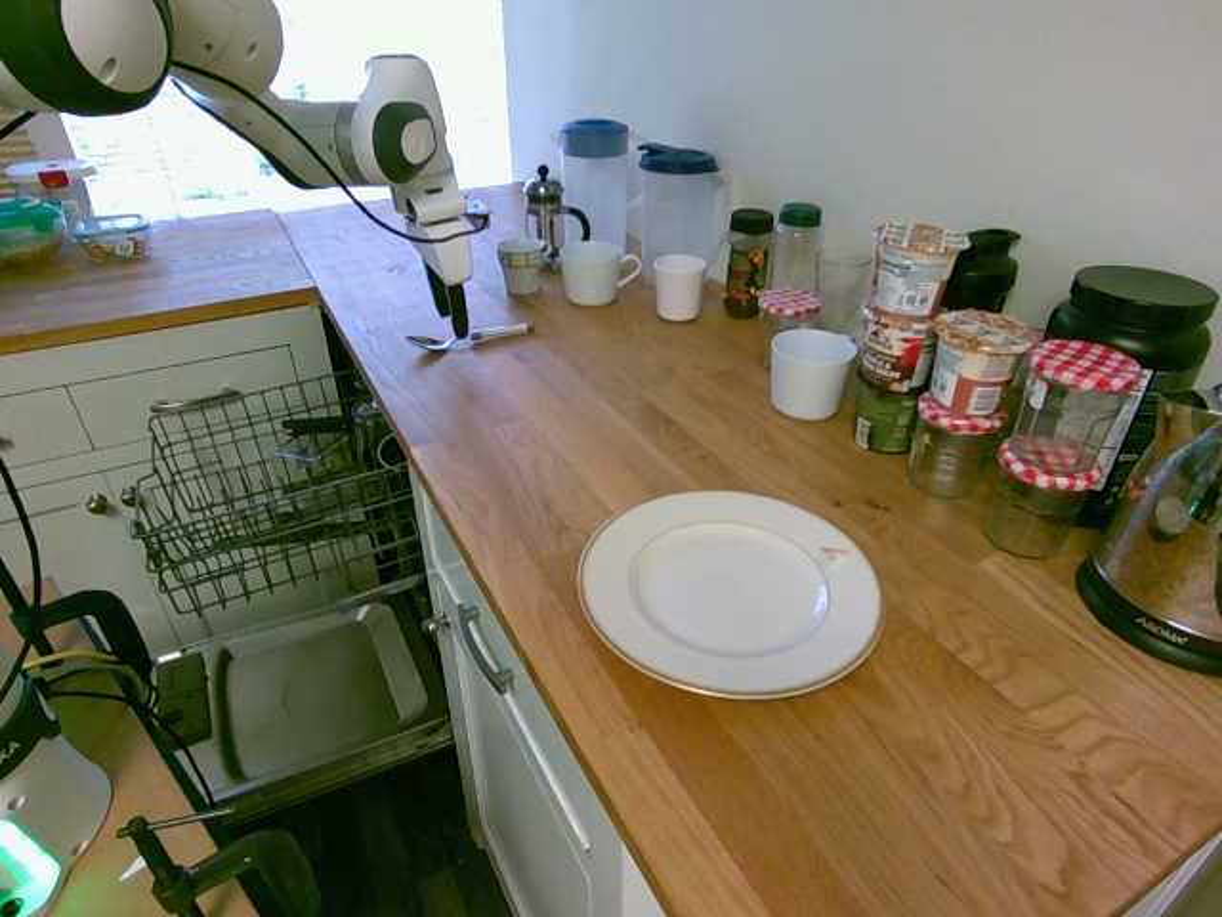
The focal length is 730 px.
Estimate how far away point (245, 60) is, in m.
0.596
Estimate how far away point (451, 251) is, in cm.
90.7
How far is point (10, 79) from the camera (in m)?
0.437
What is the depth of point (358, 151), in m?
0.796
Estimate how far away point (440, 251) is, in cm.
90.1
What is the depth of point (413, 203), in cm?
89.1
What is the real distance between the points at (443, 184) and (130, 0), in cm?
48.7
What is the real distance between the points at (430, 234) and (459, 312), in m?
0.129
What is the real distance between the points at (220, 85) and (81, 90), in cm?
19.2
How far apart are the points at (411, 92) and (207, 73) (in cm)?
28.7
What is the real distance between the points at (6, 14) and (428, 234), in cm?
50.2
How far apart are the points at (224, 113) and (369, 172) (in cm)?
14.8
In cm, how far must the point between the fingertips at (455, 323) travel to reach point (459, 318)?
6.0
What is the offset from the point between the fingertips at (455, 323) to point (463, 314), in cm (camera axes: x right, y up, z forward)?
2.3, 0.2, -5.9
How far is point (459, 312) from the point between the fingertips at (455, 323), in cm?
6.6
